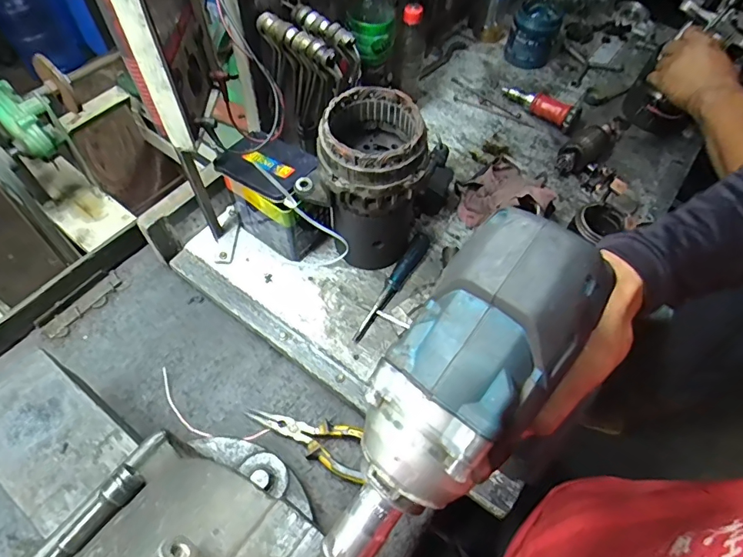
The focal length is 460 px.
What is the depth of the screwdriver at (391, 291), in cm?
66.5
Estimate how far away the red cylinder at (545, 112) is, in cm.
86.7
